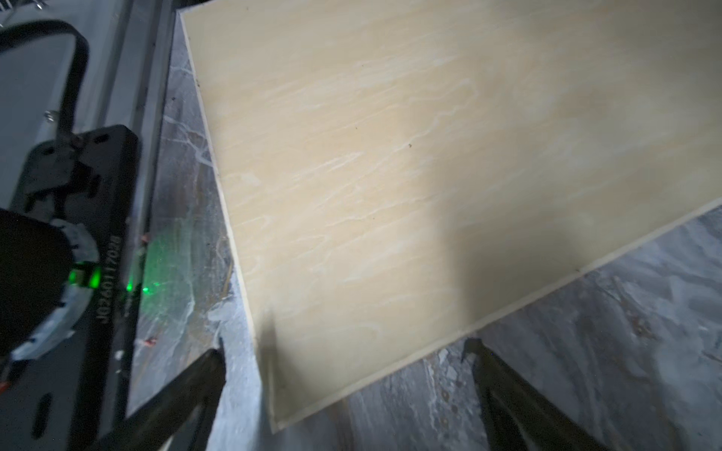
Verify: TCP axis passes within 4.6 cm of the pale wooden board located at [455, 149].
No
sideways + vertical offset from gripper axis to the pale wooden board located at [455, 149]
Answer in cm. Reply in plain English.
To center the pale wooden board located at [455, 149] on the tool axis, the gripper moves 6.1 cm to the right and 5.7 cm up.
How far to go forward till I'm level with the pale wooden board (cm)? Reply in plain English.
The forward offset of the pale wooden board from the gripper's fingertips along the tool axis is 8.7 cm.
